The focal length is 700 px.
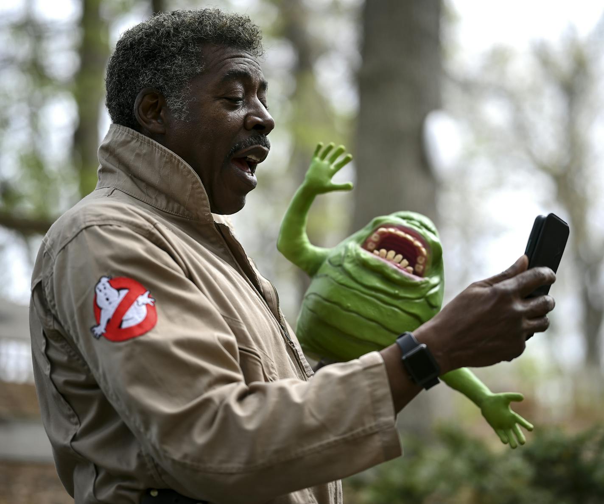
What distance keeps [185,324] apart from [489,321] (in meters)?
0.71

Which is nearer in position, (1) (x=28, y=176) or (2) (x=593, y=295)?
(1) (x=28, y=176)

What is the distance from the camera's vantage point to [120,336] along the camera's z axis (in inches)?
61.1

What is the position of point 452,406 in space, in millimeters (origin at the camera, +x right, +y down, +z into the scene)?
(1636, 1680, 7578)

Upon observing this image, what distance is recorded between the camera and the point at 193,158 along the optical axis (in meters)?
2.14

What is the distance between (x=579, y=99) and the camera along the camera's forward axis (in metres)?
19.9

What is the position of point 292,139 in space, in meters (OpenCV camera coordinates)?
(-0.15, -1.77, 10.97)

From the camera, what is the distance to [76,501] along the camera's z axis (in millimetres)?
1832

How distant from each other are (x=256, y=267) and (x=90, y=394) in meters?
0.83

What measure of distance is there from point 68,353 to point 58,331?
65 millimetres

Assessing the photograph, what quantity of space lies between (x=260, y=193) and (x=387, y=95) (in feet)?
34.9

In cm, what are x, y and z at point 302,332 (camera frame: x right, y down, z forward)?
(0, 32, 278)

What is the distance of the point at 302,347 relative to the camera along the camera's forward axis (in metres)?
2.79

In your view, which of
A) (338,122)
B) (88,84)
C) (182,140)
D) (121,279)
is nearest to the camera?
(121,279)

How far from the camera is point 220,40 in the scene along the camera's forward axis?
218 cm

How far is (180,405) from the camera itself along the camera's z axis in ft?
4.99

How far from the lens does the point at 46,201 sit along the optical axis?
9.20 m

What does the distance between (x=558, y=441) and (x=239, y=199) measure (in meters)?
3.99

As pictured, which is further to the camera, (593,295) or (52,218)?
(593,295)

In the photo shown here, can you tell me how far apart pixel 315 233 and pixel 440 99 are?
530 cm

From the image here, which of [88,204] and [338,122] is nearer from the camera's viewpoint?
[88,204]

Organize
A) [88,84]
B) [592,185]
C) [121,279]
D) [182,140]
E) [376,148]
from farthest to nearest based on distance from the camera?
1. [592,185]
2. [88,84]
3. [376,148]
4. [182,140]
5. [121,279]

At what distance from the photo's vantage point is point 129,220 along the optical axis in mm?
1766
